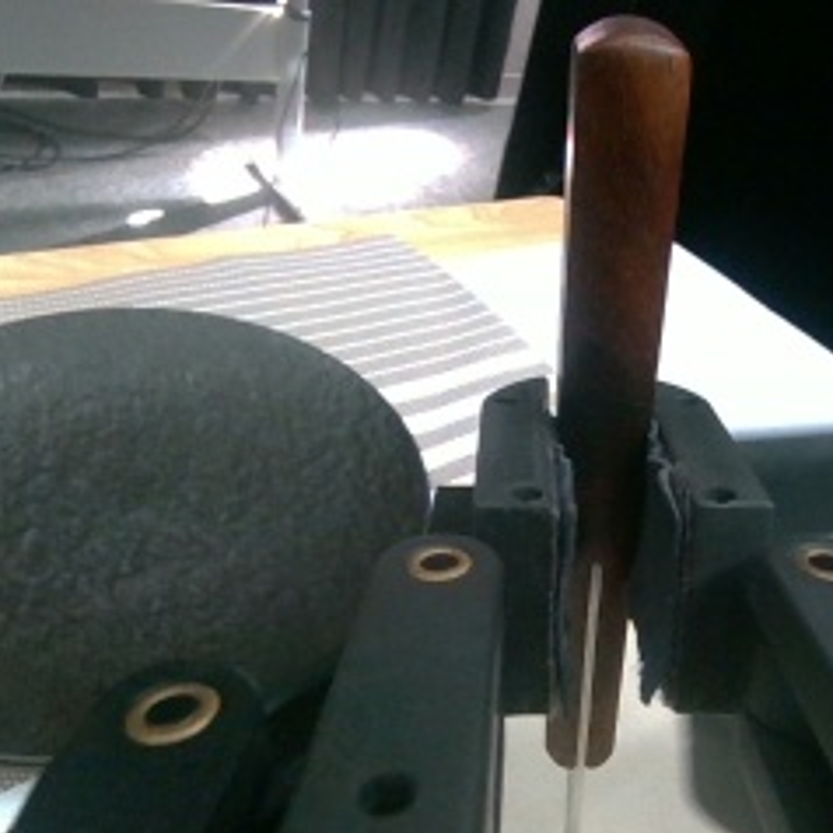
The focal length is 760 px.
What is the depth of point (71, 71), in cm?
144.5
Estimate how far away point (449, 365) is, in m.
0.407
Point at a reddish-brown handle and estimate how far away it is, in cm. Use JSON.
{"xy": [628, 64], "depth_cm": 7.5}
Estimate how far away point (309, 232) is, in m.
0.515
